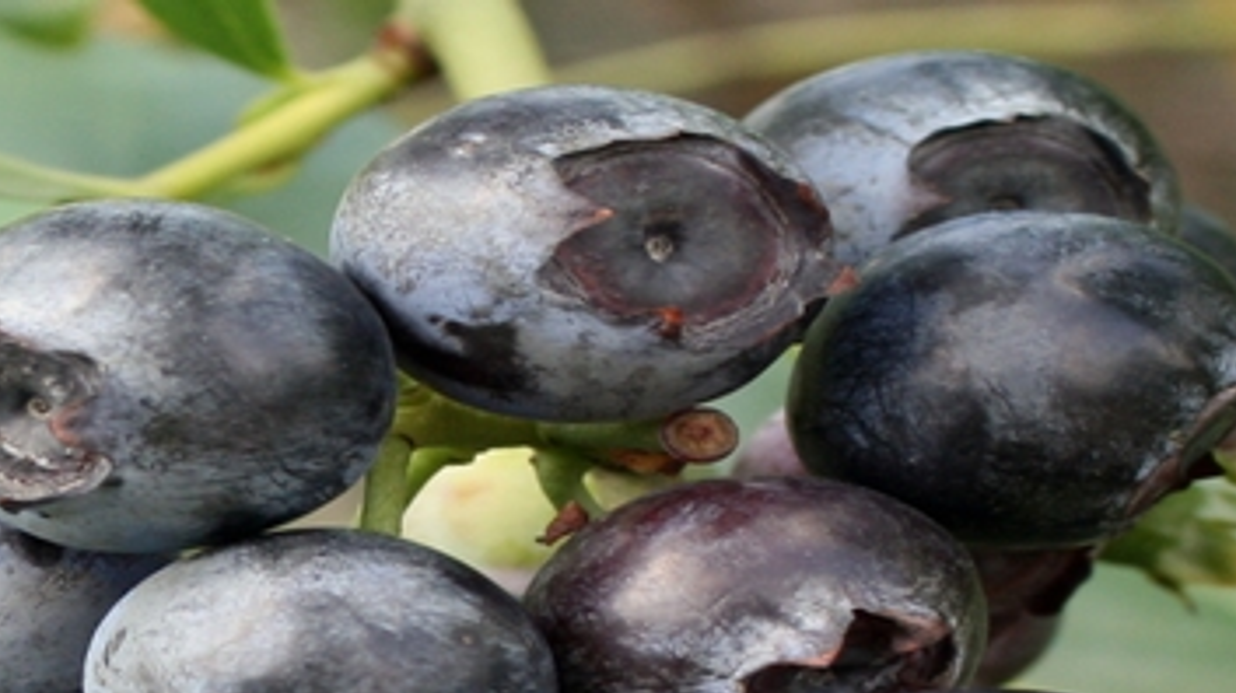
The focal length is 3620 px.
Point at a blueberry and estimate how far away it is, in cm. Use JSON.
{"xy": [138, 376], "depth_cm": 11.1}
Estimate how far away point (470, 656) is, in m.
0.110
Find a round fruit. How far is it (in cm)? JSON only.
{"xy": [586, 253], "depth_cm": 11.5}
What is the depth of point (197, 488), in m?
0.112
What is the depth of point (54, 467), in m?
0.112
